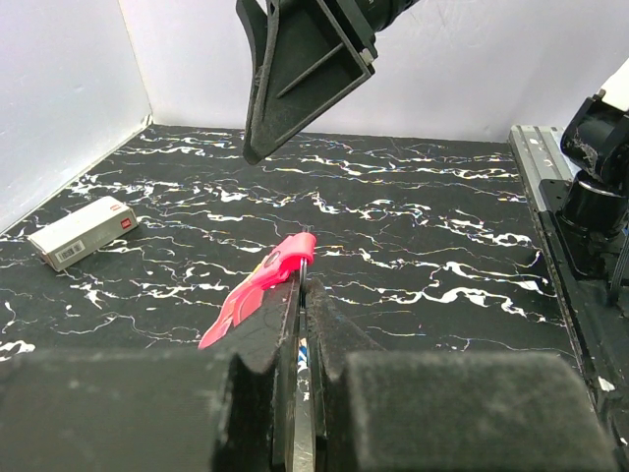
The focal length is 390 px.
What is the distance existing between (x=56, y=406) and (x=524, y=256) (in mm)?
488

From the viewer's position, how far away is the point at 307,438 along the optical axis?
296 mm

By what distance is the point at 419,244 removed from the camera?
46.6 centimetres

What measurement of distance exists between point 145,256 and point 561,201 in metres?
0.541

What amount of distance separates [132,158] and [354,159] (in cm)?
39.9

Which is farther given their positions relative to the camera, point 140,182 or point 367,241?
point 140,182

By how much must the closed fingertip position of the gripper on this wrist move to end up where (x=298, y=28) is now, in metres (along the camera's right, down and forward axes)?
(-0.004, -0.143, 0.076)

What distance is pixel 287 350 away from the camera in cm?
8.0

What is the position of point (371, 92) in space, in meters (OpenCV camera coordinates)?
(0.119, -0.268, 0.708)

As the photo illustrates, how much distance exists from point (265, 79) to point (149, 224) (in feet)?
1.211

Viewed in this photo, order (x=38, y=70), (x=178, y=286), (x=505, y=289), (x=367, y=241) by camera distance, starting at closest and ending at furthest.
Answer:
(x=505, y=289) → (x=178, y=286) → (x=367, y=241) → (x=38, y=70)

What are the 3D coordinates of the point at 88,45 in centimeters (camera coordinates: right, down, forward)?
(-39.2, -34.6, 68.3)

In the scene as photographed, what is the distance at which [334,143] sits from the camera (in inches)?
27.30

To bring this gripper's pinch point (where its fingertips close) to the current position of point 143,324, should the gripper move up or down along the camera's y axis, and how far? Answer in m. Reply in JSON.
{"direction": "down", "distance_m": 0.069}

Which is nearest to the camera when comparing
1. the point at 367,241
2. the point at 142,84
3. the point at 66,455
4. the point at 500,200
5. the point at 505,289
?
the point at 66,455

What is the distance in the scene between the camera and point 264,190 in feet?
1.913

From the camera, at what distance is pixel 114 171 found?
659 millimetres

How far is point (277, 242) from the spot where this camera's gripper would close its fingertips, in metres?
0.336

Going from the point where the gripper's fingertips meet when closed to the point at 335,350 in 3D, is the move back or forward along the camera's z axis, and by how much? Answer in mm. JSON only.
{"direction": "back", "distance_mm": 70}

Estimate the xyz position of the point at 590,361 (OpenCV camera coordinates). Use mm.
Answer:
(246, 107, 332)

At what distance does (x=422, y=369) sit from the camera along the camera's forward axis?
1.30 inches

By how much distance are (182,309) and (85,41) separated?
1.855 feet

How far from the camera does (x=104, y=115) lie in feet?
2.419

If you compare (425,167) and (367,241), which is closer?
(367,241)

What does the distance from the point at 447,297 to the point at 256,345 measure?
1.160ft

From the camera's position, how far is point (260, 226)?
51.2 cm

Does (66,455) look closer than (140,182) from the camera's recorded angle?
Yes
